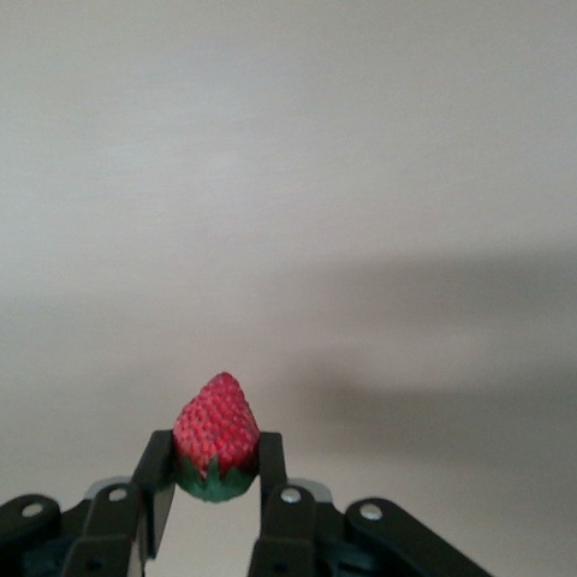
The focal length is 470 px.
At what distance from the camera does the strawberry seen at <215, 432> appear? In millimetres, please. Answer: About 144 mm
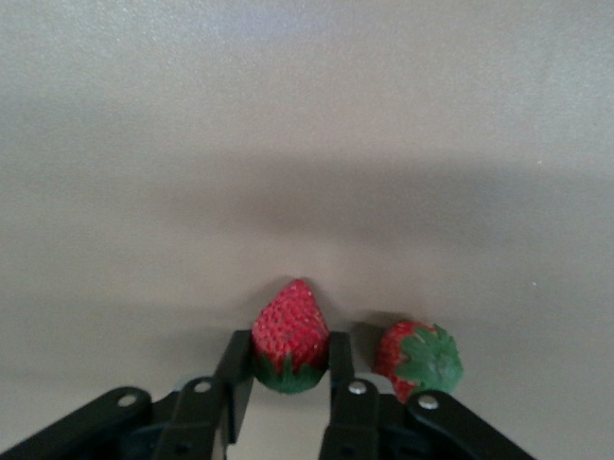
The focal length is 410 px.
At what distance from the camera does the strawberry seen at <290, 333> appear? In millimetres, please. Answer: About 143 mm
